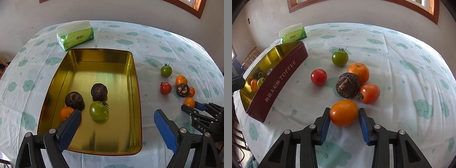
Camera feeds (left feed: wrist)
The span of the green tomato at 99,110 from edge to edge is 3.6 centimetres.
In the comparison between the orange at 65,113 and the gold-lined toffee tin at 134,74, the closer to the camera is the orange.
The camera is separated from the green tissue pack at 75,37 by 29.9 centimetres.
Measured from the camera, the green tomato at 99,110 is 16.8 centimetres away.
